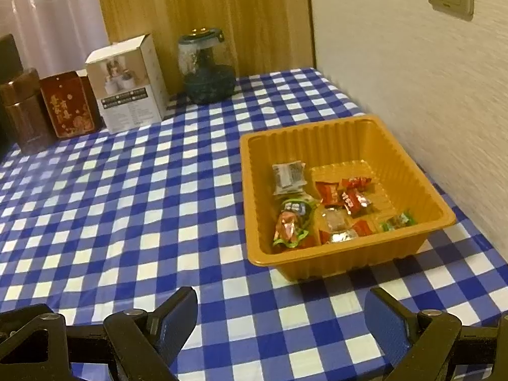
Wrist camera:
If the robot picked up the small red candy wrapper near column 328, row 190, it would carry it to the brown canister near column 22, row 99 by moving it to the left in the frame.
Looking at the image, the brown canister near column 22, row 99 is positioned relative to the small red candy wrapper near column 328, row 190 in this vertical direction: up.
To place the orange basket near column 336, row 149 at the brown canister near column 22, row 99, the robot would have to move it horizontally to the left in the image.
